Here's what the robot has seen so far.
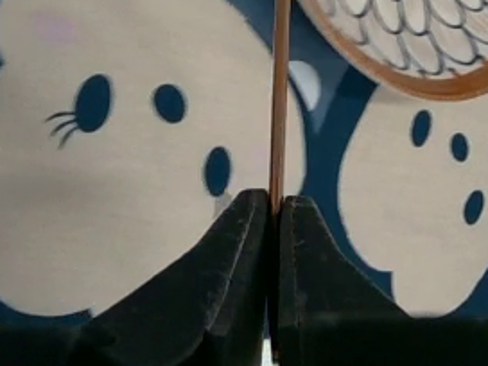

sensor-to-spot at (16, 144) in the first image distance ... 223 mm
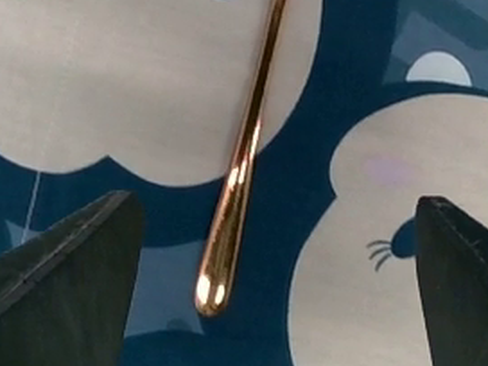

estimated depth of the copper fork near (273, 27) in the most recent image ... 212 mm
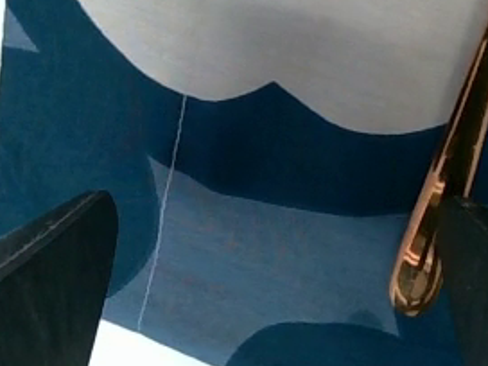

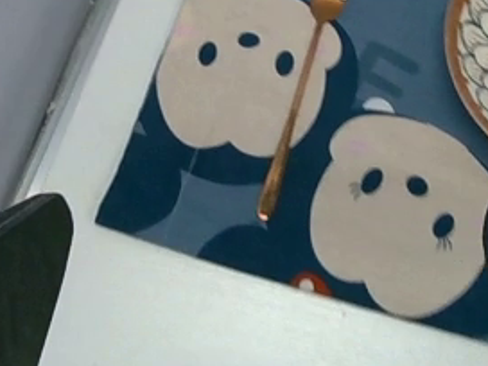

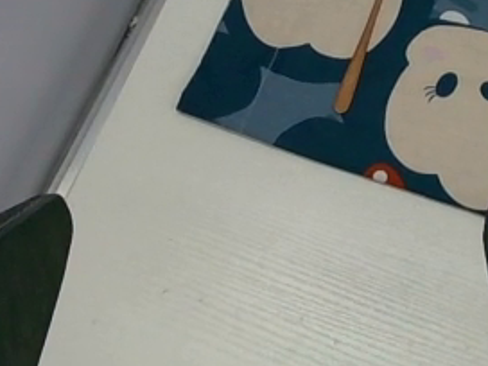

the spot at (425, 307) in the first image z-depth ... 342 mm
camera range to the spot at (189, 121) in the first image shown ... 255 mm
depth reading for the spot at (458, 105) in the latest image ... 471 mm
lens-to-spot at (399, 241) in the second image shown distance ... 231 mm
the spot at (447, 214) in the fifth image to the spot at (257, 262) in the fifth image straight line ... 127 mm
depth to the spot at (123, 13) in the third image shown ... 157 mm
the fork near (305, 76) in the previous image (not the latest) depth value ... 497 mm
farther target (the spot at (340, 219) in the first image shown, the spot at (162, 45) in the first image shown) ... the spot at (340, 219) in the first image shown
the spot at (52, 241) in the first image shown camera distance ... 234 mm
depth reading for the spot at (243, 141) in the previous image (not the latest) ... 491 mm
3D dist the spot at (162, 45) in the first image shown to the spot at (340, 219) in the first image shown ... 111 mm
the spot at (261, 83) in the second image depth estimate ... 217 mm
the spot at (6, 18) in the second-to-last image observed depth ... 474 mm
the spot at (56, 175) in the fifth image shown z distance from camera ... 523 mm
